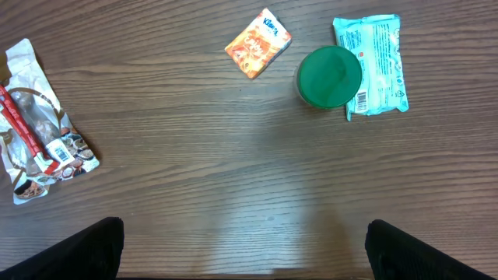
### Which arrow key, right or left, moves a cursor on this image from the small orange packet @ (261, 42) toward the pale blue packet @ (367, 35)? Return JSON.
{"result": "right"}

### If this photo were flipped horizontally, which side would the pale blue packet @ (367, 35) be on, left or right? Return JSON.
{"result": "left"}

